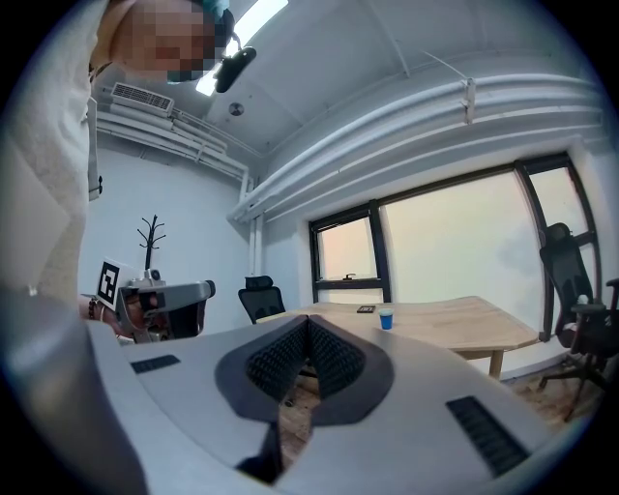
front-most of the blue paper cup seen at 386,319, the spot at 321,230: blue paper cup seen at 386,319
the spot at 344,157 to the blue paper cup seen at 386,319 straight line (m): 1.25
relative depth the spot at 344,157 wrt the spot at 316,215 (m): -0.75
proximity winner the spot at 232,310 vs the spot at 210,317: spot at 210,317
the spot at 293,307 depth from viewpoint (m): 1.72
